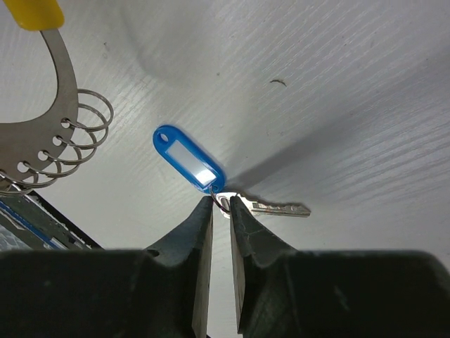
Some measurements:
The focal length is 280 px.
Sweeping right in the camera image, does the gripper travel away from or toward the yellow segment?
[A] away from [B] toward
A
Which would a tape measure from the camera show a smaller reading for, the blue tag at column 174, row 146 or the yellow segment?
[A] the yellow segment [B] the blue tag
A
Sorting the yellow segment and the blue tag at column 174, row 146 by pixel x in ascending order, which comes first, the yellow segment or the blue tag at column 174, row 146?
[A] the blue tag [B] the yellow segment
B
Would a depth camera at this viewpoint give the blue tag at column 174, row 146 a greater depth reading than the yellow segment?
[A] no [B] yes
B
